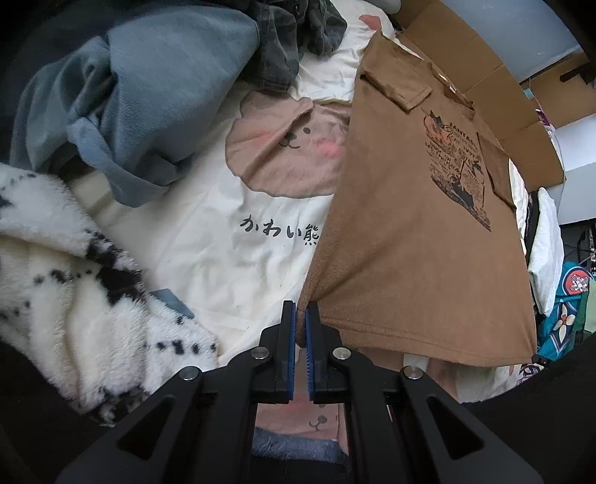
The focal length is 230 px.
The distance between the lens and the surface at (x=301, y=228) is 23.2 cm.
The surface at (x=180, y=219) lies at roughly 19.1 cm from the camera.
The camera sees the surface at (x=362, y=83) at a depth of 29.5 cm.
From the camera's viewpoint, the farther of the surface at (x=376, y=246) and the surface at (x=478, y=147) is the surface at (x=478, y=147).
